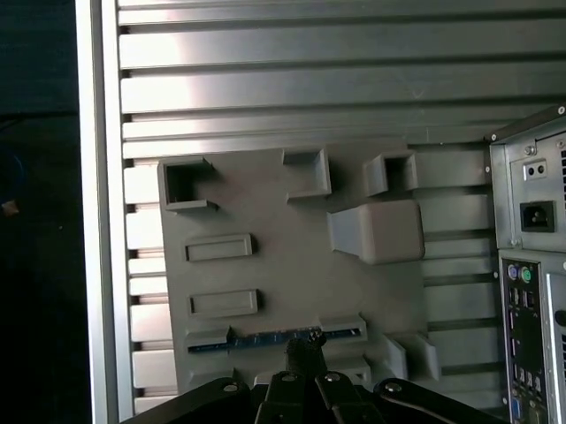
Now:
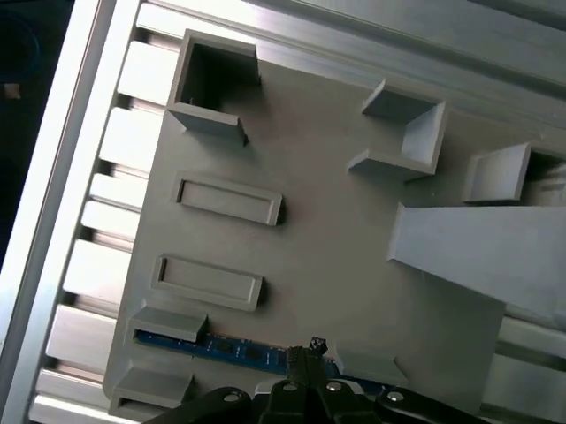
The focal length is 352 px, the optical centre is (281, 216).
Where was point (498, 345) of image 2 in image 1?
[425, 281]
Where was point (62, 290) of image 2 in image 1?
[131, 342]
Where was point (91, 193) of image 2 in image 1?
[130, 272]
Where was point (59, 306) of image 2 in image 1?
[133, 353]
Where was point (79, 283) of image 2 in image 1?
[141, 334]
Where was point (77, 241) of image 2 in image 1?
[131, 307]
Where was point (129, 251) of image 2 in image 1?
[166, 302]
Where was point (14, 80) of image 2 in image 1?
[8, 199]
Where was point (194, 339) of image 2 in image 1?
[225, 341]
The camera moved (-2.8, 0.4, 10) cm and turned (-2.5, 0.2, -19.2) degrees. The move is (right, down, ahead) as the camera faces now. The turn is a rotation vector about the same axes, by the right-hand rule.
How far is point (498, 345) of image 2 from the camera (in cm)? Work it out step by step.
In image 1: (425, 281)
Lens distortion: small
Without the rotation = (425, 281) rotated by (2.5, -0.2, 19.2) degrees = (396, 308)
Parallax in x = 396 - 498 = -102 px
Pixels from centre = 396 - 281 = 115 px
Depth = (focal length * move right - pixels from centre * move ahead) / parallax = (352 * (-2.8) - 115 * 10) / (-102) = (-985.6 - 1150) / (-102) = -2135.6 / (-102) = 20.9 cm
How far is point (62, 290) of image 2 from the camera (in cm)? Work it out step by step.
In image 1: (131, 342)
Lens distortion: small
Without the rotation = (131, 342) rotated by (2.5, -0.2, 19.2) degrees = (101, 270)
Parallax in x = 101 - 62 = 39 px
Pixels from centre = 101 - 281 = -180 px
Depth = (focal length * move right - pixels from centre * move ahead) / parallax = (352 * (-2.8) - (-180) * 10) / 39 = (-985.6 - (-1800)) / 39 = 814.4 / 39 = 20.9 cm
